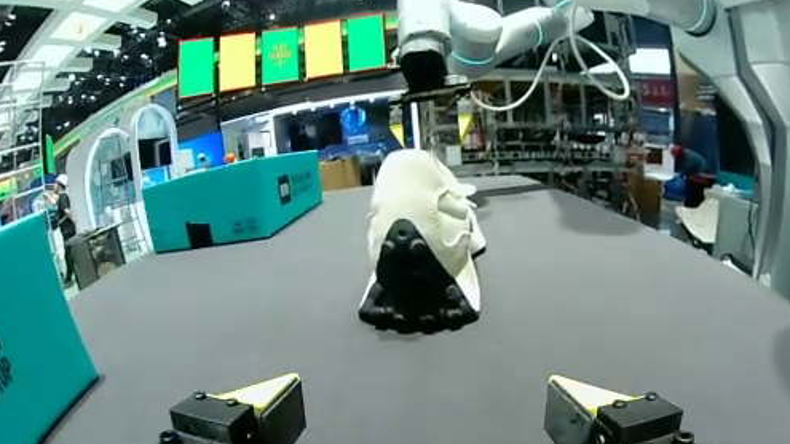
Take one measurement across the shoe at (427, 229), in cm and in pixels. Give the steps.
Actual size ~ 11.8 cm
Edge pixels: (417, 330), (435, 159)
Size in pixels = sqrt((435 - 417)**2 + (330 - 159)**2) = 172 px
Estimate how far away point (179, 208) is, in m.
0.492
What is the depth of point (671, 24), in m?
0.403
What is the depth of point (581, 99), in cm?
242.5
